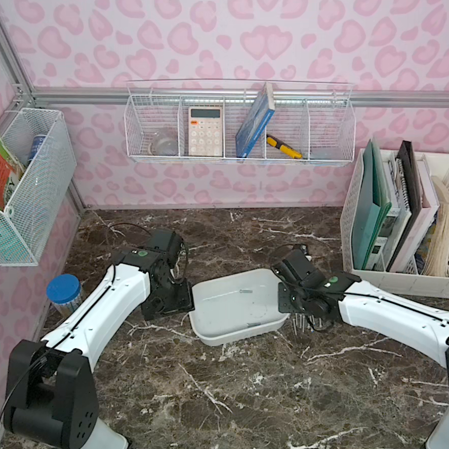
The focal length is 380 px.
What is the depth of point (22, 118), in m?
0.899
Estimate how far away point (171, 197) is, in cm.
125.3
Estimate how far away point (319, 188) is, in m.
1.231
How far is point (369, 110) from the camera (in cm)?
102.2
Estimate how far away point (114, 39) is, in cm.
88.1
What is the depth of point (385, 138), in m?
1.092
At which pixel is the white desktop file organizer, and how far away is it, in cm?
(412, 219), 82.9 cm
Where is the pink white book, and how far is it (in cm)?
(427, 208), 80.4 cm
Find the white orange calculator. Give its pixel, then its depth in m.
(205, 125), 0.966 m
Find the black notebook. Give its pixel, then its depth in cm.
(407, 170), 89.2 cm
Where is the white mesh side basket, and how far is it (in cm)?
(18, 233), 74.2 cm
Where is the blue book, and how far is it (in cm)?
(262, 112), 88.4 cm
